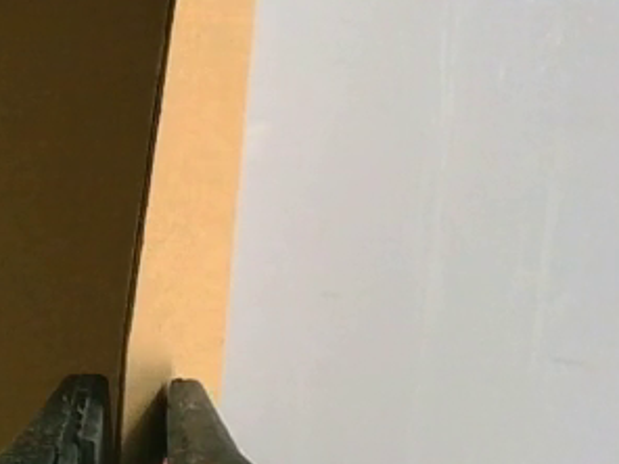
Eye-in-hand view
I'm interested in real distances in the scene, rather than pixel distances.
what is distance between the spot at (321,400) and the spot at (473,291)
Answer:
12.4 cm.
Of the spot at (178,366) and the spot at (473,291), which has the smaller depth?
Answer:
The spot at (178,366).
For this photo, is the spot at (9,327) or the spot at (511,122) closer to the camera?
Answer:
The spot at (9,327).
